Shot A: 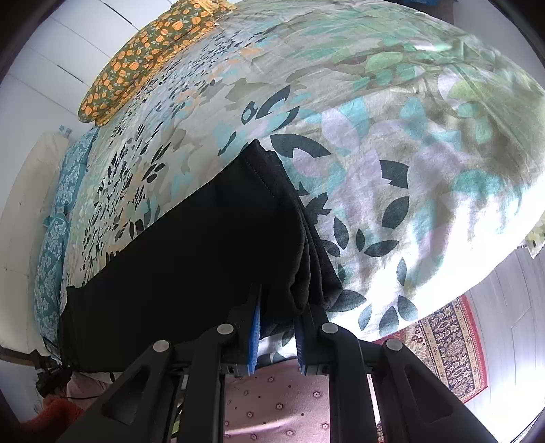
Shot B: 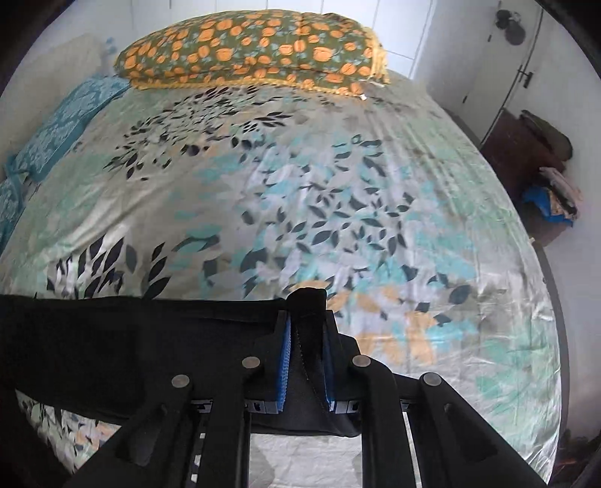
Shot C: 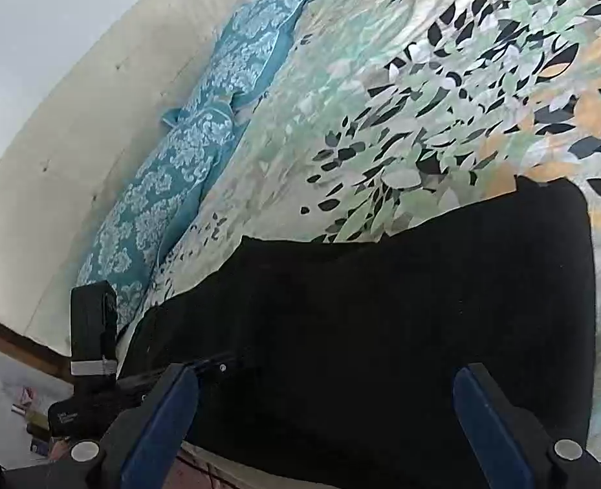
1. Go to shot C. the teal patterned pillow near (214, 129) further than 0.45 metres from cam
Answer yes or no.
Yes
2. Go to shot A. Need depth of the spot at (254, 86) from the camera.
Looks like 0.249 metres.
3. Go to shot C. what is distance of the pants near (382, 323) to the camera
0.258 metres from the camera.
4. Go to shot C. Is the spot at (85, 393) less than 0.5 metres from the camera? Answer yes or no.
Yes
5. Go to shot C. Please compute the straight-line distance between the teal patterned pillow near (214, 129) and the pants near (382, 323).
They're about 0.805 metres apart.
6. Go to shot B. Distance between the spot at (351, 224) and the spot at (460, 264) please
It comes to 0.176 metres.
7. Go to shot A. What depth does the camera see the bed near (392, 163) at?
Estimated at 0.127 metres.
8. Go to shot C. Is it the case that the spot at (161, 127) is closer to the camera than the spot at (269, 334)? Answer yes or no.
No
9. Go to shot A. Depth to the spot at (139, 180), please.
Roughly 0.325 metres.
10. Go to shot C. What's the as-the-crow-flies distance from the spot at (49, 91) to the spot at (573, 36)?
That's roughly 1.366 metres.
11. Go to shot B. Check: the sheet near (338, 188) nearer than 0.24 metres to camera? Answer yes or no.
No
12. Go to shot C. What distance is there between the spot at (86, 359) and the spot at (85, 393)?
Approximately 0.024 metres.
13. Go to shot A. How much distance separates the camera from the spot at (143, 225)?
The spot at (143, 225) sits about 0.254 metres away.
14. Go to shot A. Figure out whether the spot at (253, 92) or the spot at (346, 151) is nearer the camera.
Pretty sure it's the spot at (346, 151).
